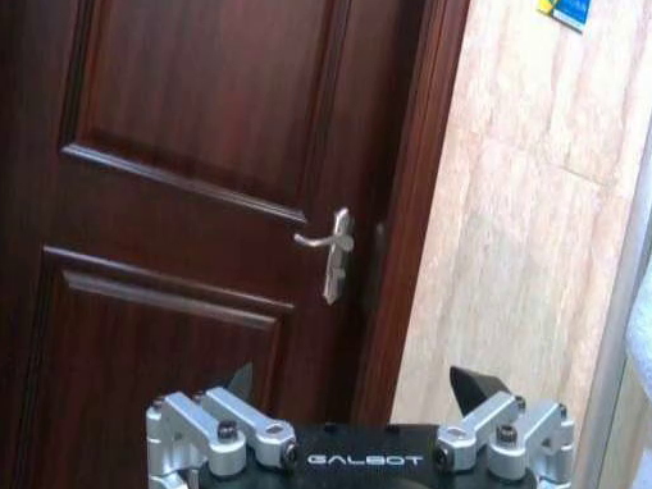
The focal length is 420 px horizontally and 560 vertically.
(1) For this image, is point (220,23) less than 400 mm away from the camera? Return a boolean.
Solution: false
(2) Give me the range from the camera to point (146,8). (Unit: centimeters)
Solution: 76.5
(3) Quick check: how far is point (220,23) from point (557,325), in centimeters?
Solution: 88.5
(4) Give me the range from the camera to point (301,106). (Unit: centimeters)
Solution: 85.7
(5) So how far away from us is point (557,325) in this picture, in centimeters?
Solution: 95.9
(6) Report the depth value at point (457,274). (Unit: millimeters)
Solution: 876
